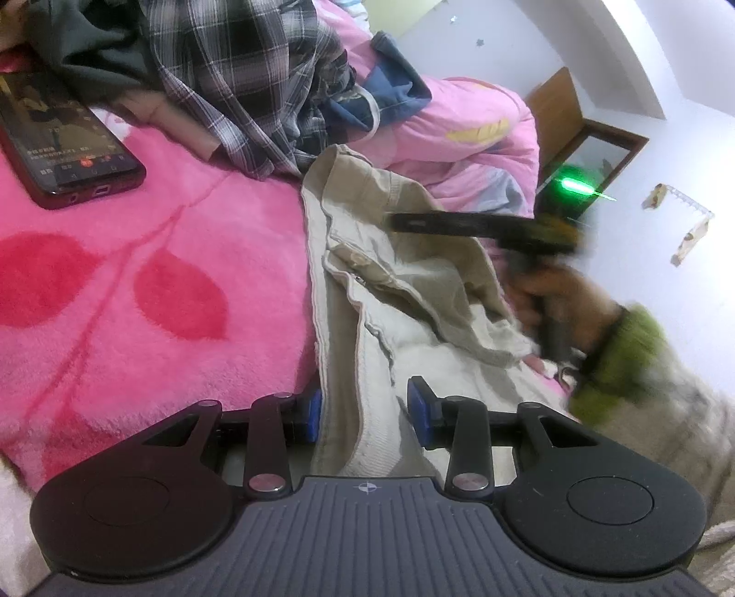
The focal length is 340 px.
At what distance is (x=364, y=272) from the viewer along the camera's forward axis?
0.737 feet

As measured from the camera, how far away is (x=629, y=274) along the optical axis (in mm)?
1585

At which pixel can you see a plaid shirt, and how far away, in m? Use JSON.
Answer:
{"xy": [239, 78], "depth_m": 0.199}

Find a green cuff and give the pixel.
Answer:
[616, 354]

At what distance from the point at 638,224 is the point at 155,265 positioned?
2.412 m

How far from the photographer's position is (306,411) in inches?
3.96

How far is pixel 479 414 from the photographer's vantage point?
0.093 meters

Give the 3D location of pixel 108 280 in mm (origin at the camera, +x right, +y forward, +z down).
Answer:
(-103, 106, -9)

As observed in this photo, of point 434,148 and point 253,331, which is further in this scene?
point 434,148

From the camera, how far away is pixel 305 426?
0.094 meters

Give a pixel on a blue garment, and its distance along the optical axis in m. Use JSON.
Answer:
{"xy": [391, 92], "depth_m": 0.435}

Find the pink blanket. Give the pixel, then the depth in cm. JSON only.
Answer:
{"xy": [152, 257], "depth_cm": 13.0}

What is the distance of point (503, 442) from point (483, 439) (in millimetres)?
20

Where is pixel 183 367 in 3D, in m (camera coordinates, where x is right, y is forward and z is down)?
(-0.069, 0.111, 0.024)

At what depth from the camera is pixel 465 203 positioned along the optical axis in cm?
70.2

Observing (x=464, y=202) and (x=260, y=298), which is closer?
(x=260, y=298)

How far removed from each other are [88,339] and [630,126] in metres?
3.341

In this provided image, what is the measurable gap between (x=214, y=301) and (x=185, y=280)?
1.7 centimetres

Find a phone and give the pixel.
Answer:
[60,138]

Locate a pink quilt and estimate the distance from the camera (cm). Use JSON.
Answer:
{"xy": [464, 138], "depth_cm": 55.5}

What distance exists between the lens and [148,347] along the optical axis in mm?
105

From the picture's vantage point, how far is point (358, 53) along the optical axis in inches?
16.75

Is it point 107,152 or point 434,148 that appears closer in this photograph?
point 107,152
